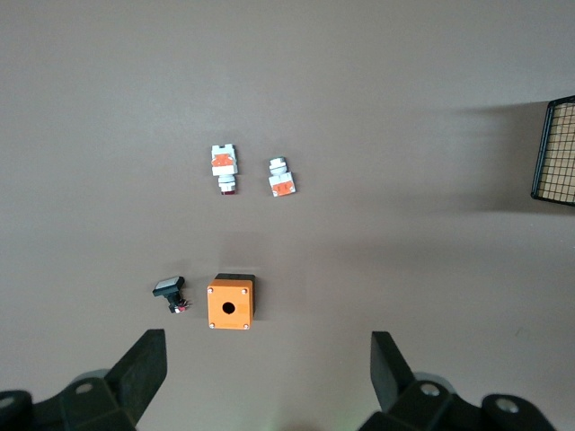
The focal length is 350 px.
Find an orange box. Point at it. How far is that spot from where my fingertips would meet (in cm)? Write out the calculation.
Where the fingertips would meet: pixel (268, 350), depth ≈ 16.4 cm
Orange box: pixel (230, 291), depth ≈ 58.3 cm
Ahead = object depth − fingertip depth = 58.3 − 16.4 = 41.9 cm
Right of the fingertips ≈ -9.0 cm
Down from the fingertips ≈ 5.8 cm
Distance = √(ahead² + right² + down²) = √(41.9² + (-9.0)² + 5.8²) = 43.2 cm
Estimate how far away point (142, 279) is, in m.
0.655
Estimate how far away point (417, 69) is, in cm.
55.6
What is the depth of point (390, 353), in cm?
12.9
